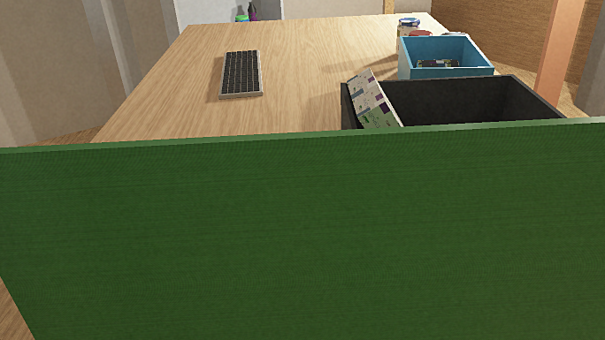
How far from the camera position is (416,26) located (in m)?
1.499

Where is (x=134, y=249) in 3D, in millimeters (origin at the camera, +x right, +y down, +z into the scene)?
(-282, 134, 752)

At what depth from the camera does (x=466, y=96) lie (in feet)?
3.427

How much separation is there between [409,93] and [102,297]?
0.771 m

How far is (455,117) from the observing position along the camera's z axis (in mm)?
1073

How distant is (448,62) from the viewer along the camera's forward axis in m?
1.283

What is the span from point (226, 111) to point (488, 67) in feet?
2.231

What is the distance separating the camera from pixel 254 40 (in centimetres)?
184.0

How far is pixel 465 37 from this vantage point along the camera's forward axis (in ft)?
4.326

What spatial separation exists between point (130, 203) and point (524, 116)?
0.814 meters

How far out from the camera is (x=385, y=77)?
4.567 feet

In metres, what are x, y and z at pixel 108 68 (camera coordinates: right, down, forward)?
(-1.136, -0.596, 2.612)

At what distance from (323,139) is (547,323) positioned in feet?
2.005

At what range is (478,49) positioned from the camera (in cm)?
119.6

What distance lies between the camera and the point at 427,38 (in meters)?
1.334

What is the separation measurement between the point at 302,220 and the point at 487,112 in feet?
1.973

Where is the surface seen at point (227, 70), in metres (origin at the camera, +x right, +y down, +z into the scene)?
(-0.247, -0.331, 1.471)

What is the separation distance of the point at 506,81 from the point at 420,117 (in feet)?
0.680
